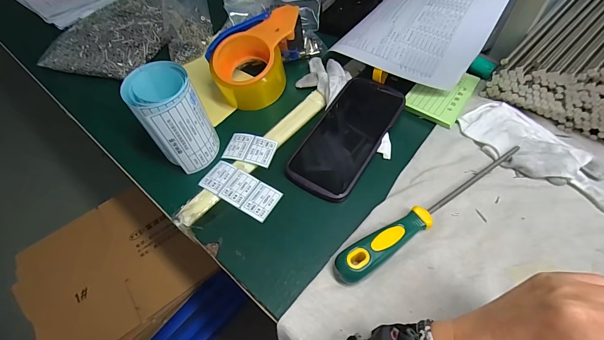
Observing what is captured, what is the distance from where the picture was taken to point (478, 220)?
32.0 centimetres

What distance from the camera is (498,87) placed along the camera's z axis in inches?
15.18

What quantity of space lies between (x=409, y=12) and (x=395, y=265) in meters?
0.29

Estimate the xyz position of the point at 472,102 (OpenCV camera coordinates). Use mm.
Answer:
(219, -86, 403)

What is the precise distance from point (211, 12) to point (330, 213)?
0.40 metres

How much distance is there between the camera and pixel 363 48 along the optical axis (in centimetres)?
39.9

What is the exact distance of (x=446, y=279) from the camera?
293 millimetres

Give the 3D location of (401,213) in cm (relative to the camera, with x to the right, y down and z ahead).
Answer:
(10.3, 4.5, 32.6)

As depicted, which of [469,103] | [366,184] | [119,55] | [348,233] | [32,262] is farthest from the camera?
[32,262]

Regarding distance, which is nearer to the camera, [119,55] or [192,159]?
[192,159]

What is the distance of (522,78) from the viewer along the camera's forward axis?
35.7cm

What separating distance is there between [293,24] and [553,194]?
36.1cm

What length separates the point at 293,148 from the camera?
0.38m

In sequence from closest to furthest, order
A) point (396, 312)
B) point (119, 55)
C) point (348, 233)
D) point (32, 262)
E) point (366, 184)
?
point (396, 312) → point (348, 233) → point (366, 184) → point (119, 55) → point (32, 262)

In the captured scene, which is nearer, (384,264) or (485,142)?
(384,264)

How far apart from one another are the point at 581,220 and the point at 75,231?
77.4 cm

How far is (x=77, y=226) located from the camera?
0.61 m

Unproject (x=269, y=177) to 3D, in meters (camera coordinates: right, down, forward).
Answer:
(-0.037, 0.008, 0.364)

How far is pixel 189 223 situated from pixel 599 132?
475 millimetres

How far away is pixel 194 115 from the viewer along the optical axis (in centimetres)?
33.0

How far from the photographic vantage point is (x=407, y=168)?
35.8cm

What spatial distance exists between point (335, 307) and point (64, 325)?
544mm

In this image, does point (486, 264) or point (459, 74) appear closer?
point (486, 264)
